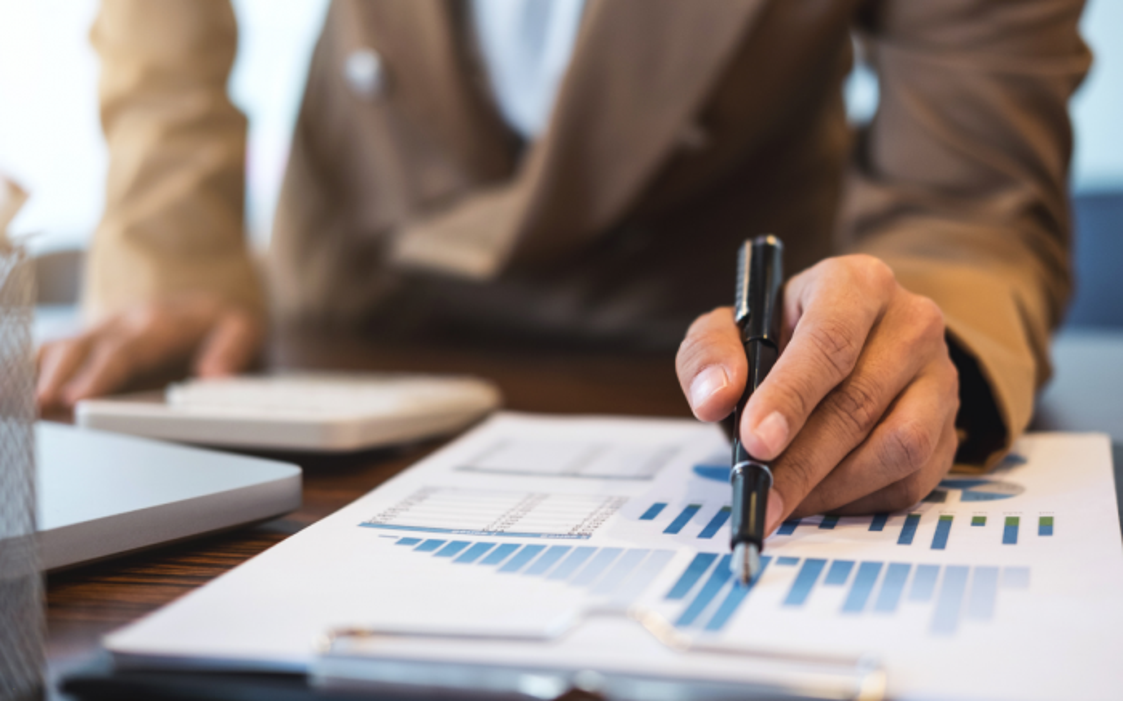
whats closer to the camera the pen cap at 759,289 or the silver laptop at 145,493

silver laptop

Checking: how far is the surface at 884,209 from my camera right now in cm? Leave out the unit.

64.5

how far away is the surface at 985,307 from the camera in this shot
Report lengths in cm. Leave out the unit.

52.1

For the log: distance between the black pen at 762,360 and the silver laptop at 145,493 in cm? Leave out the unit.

18.6

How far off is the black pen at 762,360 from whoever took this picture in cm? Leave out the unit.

39.7

